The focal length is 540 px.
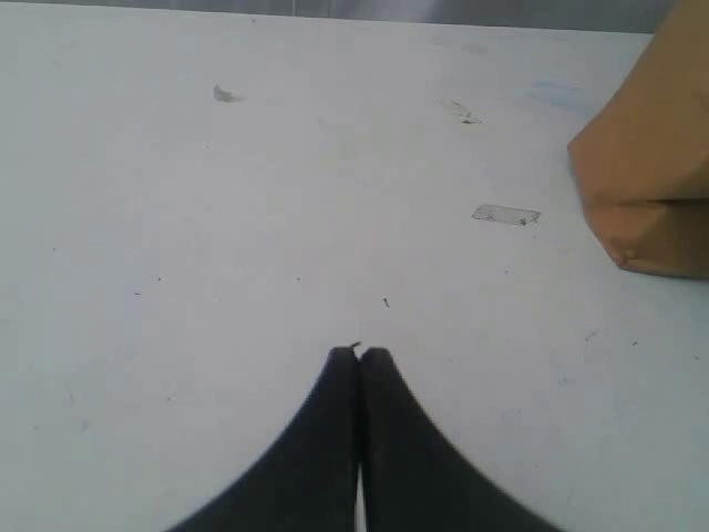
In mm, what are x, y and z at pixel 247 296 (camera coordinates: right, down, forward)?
(-61, 32, 318)

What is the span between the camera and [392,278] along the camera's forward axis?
0.343m

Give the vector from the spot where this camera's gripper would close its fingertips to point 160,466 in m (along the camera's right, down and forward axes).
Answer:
(-0.085, 0.065, 0.118)

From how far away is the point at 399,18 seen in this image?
30.25 inches

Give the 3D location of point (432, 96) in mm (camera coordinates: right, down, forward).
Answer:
(80, -144, 545)

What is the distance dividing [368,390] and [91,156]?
37.5 cm

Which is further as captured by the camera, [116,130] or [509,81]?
[509,81]

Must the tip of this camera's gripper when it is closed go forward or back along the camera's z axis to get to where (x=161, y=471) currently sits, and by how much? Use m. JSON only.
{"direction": "forward", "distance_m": 0.116}

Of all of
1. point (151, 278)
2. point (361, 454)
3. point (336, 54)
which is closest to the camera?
point (361, 454)

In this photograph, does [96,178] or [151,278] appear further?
[96,178]

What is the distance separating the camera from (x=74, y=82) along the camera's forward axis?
0.482 m

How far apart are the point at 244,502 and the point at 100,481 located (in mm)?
201

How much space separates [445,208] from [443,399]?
0.545 ft

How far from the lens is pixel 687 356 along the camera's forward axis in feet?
1.060

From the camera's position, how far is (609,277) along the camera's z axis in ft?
1.209

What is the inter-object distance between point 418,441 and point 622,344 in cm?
28.8

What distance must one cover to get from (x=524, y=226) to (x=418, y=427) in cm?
33.9

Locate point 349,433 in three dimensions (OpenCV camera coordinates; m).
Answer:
(0.000, 0.029, 0.083)

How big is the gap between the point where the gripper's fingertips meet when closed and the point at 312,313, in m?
0.195

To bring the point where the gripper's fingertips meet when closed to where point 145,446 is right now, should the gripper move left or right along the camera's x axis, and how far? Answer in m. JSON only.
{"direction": "left", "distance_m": 0.093}

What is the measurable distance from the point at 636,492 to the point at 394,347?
0.429 ft

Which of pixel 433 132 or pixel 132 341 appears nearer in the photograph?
pixel 132 341

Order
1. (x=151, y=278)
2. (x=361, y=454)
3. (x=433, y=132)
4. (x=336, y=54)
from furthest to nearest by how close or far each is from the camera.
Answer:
(x=336, y=54)
(x=433, y=132)
(x=151, y=278)
(x=361, y=454)

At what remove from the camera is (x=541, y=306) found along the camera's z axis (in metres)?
0.340

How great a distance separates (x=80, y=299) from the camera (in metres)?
0.301

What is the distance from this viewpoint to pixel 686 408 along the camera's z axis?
11.60 inches

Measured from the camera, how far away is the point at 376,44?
628mm
